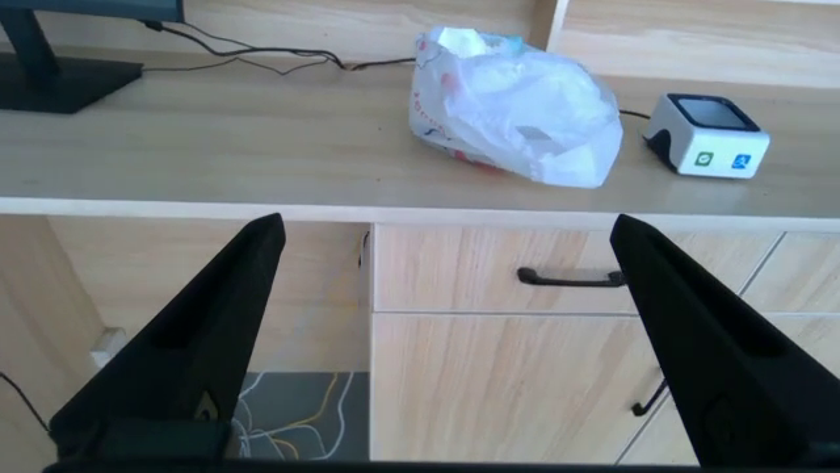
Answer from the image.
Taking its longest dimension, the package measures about 21.5 cm.
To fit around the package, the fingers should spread 10.5 cm.
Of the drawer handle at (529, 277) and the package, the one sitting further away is the drawer handle.
